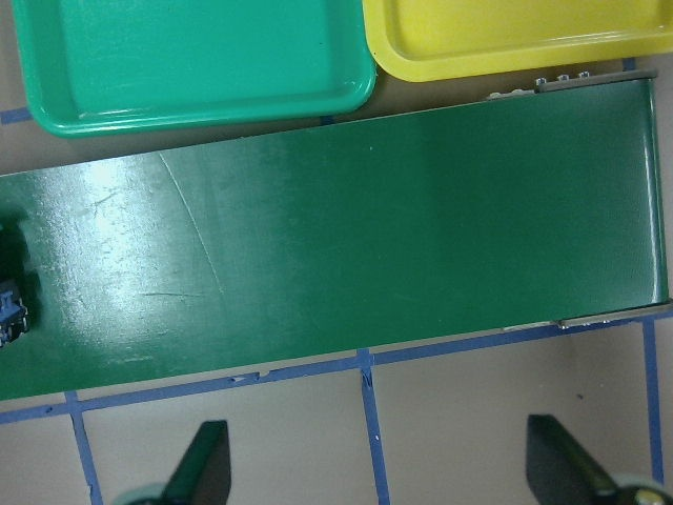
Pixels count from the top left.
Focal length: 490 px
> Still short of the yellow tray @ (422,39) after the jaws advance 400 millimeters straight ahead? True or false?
False.
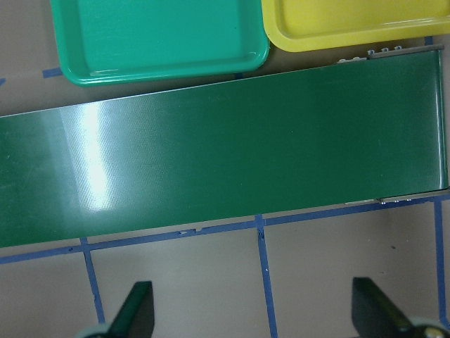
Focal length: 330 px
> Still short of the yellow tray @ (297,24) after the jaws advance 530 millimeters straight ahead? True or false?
False.
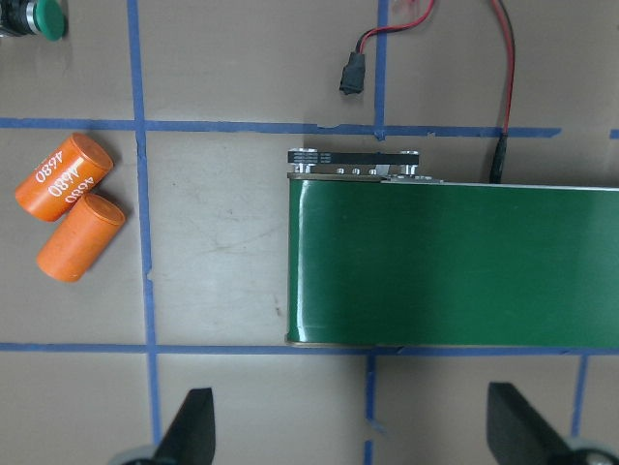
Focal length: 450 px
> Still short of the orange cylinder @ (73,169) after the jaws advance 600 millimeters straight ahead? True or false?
False.
